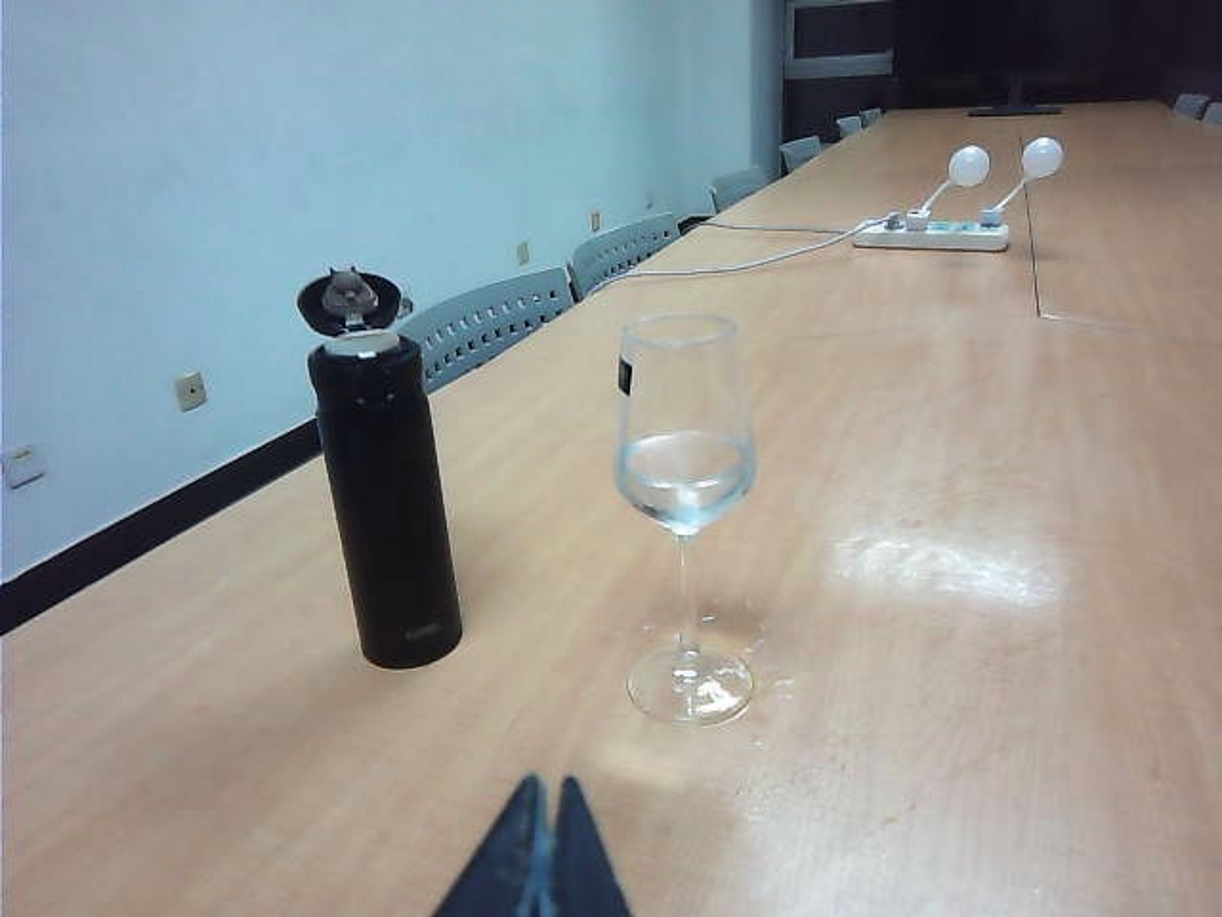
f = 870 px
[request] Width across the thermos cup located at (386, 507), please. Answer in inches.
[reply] about 2.5 in
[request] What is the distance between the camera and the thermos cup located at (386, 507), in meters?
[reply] about 0.515 m
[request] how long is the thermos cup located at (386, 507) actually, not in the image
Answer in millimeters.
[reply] about 257 mm
